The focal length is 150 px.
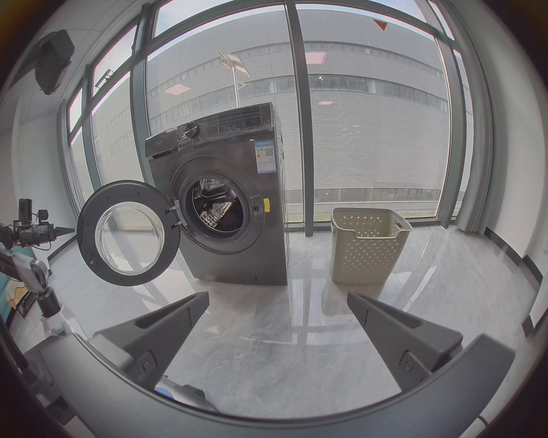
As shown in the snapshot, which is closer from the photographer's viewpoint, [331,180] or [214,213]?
[214,213]

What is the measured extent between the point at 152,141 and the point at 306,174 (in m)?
0.890

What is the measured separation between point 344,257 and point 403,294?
16.32 inches

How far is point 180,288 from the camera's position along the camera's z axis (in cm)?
77.1

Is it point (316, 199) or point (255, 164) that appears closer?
point (255, 164)

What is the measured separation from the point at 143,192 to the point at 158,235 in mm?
189

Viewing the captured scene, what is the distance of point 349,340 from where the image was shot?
0.454 meters

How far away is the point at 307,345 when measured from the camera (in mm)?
469

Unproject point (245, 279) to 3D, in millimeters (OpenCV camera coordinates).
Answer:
(-156, 331, 759)

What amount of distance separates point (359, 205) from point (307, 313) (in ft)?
3.057

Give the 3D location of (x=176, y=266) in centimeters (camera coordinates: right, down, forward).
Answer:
(-73.0, 36.1, 95.8)

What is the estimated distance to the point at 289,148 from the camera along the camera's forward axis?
40.49 inches

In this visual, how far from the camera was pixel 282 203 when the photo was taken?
564 millimetres

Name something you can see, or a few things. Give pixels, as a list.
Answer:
- machine [223, 194]

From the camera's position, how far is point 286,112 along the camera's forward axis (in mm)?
920

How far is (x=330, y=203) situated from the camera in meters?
1.156

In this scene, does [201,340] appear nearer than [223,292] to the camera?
Yes

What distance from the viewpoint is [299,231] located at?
1265mm
